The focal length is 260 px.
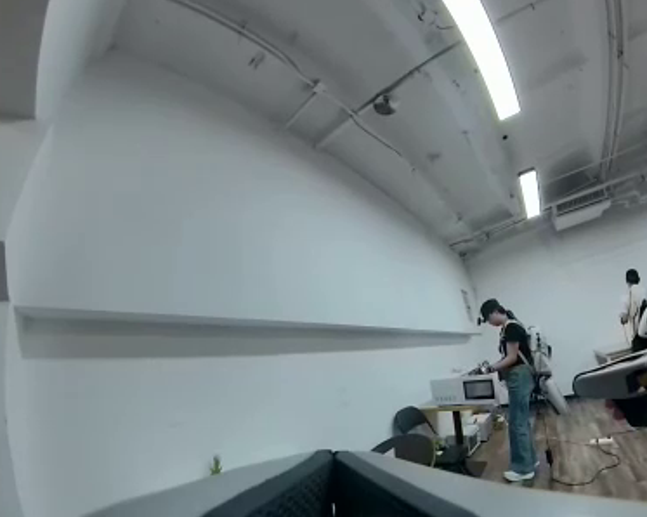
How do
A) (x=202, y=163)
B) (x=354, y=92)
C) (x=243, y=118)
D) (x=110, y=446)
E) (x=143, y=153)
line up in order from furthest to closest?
(x=354, y=92), (x=243, y=118), (x=202, y=163), (x=143, y=153), (x=110, y=446)

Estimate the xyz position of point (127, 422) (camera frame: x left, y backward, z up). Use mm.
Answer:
(791, -759, -593)

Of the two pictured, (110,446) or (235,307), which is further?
(235,307)

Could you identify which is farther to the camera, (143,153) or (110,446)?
(143,153)

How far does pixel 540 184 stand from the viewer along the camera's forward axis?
3.56m

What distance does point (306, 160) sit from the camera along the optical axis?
2172 mm

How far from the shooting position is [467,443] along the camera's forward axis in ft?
6.97

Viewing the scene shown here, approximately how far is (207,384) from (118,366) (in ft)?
1.30

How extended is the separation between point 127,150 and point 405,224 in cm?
288.0

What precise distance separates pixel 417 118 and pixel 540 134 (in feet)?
5.79

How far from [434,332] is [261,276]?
225.4cm

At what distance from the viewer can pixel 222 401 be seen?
106.4 cm

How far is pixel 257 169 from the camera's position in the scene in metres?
1.71

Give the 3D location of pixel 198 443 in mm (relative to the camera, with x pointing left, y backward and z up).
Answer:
(565, -895, -773)

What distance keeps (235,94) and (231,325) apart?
1.66m

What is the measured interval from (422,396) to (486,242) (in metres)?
3.89

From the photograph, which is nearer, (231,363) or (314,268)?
(231,363)

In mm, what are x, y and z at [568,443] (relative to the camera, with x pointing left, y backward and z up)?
(-2707, -1706, -1824)

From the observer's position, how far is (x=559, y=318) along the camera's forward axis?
3.67 m

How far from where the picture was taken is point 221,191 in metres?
1.41

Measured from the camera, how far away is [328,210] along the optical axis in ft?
6.84

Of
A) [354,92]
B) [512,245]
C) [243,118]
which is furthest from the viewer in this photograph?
[512,245]

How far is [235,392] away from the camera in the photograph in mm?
1127
